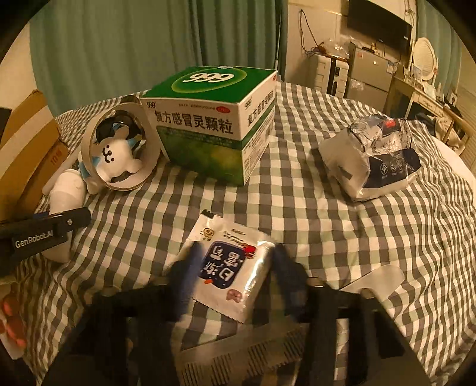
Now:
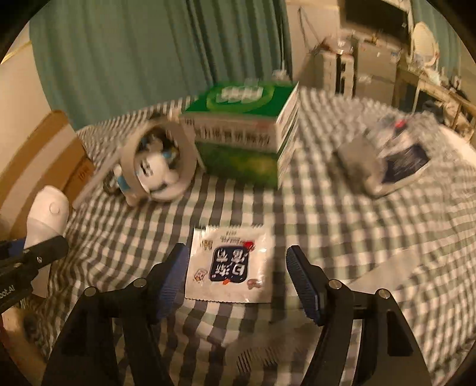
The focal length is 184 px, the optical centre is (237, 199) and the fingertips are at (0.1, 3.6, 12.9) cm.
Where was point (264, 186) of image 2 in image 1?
[227, 181]
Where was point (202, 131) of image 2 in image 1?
[163, 115]
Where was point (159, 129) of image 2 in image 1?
[127, 115]
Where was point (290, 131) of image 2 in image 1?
[261, 120]
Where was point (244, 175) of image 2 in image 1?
[208, 167]
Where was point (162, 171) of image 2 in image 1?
[125, 159]
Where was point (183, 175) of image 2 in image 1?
[147, 165]
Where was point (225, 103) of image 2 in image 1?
[190, 85]
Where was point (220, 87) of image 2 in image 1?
[190, 71]
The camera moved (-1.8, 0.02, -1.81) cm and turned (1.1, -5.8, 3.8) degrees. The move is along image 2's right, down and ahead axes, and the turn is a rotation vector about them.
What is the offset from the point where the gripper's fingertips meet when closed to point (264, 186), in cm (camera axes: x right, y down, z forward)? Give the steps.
Same point in image 1: (227, 181)
Lens distortion: small
With the camera's turn undone = (227, 181) rotated by (-1.1, 5.8, -3.8) degrees = (245, 185)
Disparity in x = 245 − 264 = -19 px
Pixels from centre = 245 − 237 = 8 px
Depth = (focal length × move right − pixels from centre × move ahead) / disparity = (184 × (-1.8) − 8 × (-1.81)) / (-19) = (-331.2 − (-14.48)) / (-19) = -316.72 / (-19) = 16.7 cm
Right of the camera = (x − centre x) × depth / focal length = (264 − 237) × 16.7 / 184 = 2.5 cm
Down from the camera = (y − centre y) × depth / focal length = (186 − 199) × 16.7 / 184 = -1.2 cm
From the fingertips = (right, down, depth) − fingertips = (2.5, -1.2, 16.7) − (0.1, 3.6, 12.9) = (2.4, -4.8, 3.8) cm
Between the fingers? no
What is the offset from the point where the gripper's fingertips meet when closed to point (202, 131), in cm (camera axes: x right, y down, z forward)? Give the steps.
Same point in image 1: (163, 115)
Lens distortion: too large to triangulate
Depth by eye ≈ 14.4 cm
Right of the camera ≈ -2.9 cm
Down from the camera ≈ -5.7 cm
From the fingertips = (right, down, depth) − fingertips = (-2.9, -5.7, 14.4) − (0.1, 3.6, 12.9) = (-3.0, -9.3, 1.5) cm
Between the fingers? no
